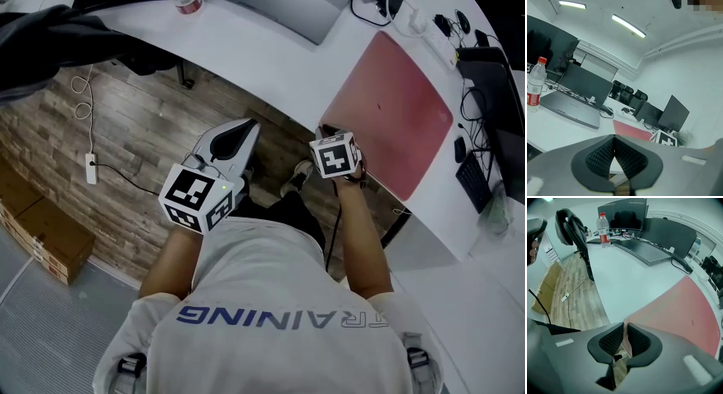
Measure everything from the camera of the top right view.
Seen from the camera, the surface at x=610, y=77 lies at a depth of 366 cm.
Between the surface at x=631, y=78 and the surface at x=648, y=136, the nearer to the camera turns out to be the surface at x=648, y=136.
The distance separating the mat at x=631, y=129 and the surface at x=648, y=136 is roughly 18 cm.
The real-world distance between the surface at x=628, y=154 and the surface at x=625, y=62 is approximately 332 cm.
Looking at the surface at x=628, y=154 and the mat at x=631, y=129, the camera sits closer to the surface at x=628, y=154.
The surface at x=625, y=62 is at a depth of 301 cm.
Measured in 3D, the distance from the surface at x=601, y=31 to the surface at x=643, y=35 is 209 cm.
